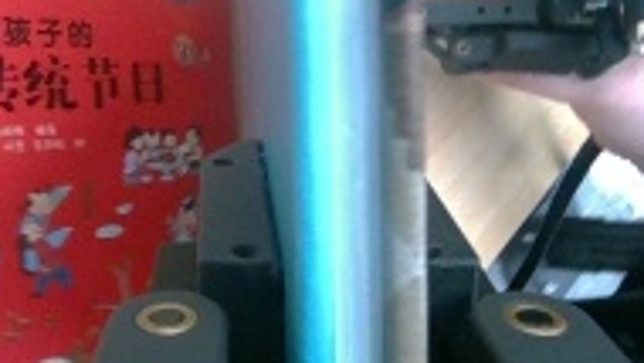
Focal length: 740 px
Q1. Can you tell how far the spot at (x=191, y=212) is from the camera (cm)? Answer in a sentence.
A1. Along the camera's viewing axis, the spot at (x=191, y=212) is 27.9 centimeters out.

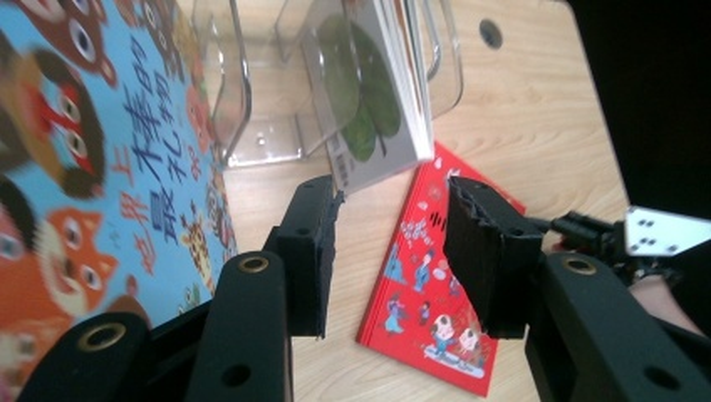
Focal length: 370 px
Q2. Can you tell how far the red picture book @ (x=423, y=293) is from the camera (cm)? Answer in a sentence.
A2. Along the camera's viewing axis, the red picture book @ (x=423, y=293) is 38.7 centimeters out.

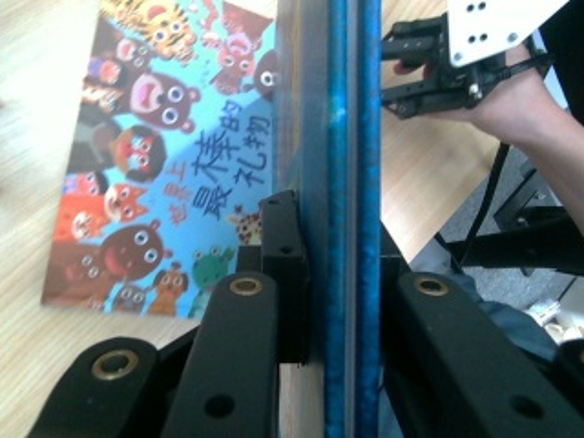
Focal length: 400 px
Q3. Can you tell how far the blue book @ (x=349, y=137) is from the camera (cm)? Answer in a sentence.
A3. Along the camera's viewing axis, the blue book @ (x=349, y=137) is 7.0 centimeters out.

